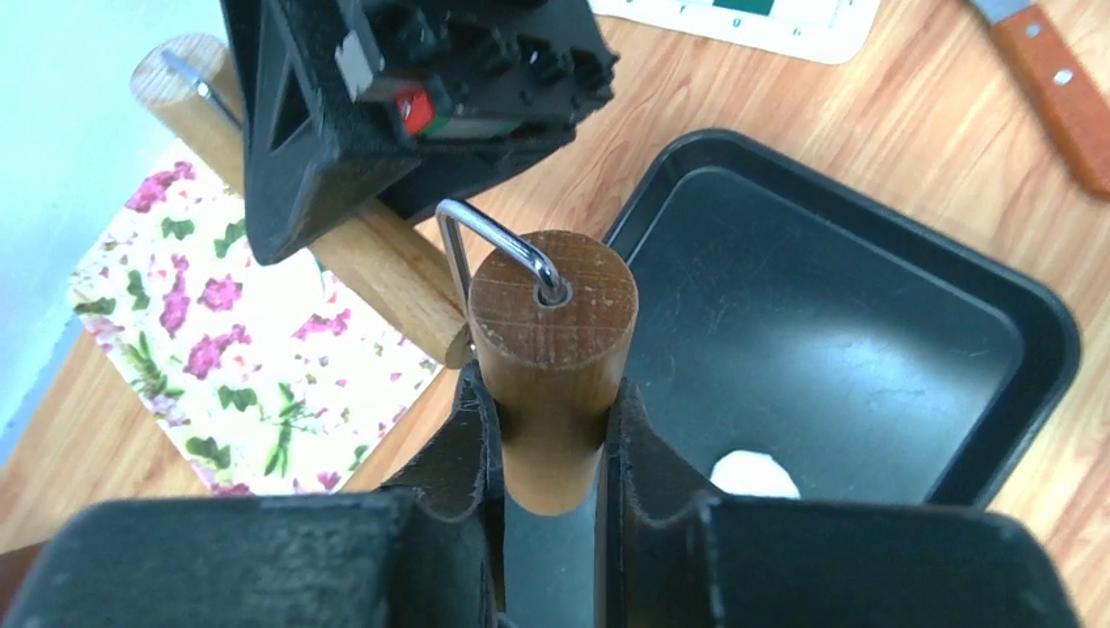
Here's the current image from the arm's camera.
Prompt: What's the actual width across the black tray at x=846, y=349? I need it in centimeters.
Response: Around 14.9 centimeters

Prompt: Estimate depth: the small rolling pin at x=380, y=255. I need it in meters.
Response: Around 0.162 meters

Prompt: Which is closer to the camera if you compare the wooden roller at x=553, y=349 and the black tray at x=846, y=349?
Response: The wooden roller

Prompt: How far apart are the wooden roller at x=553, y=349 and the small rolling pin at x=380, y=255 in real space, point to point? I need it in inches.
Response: Around 3.5 inches

